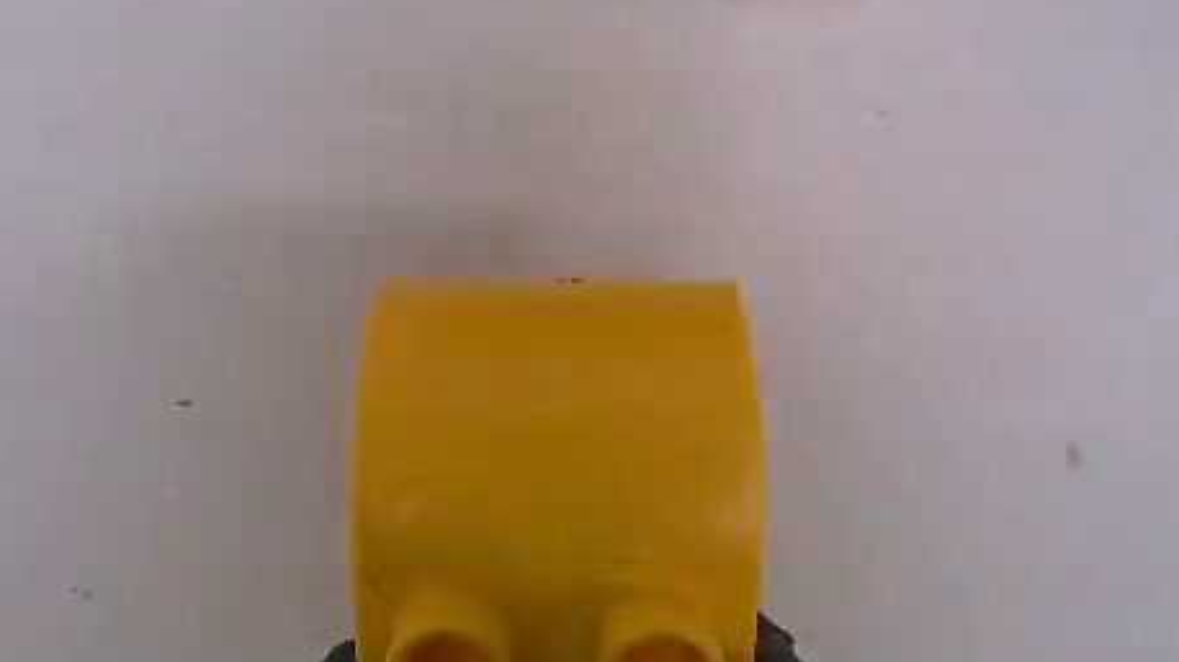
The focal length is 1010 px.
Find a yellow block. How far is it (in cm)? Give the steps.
Position in the image: (562, 470)
Opposite edges: (356, 591), (758, 591)
Apparent size = 758 − 356 = 402 px
True size ≈ 3.0 cm
Depth = focal length × true size ÷ apparent size = 1010 × 3.0 ÷ 402 = 7.5 cm
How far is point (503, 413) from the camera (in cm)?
7.6
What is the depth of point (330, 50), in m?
0.104
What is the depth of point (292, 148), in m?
0.107
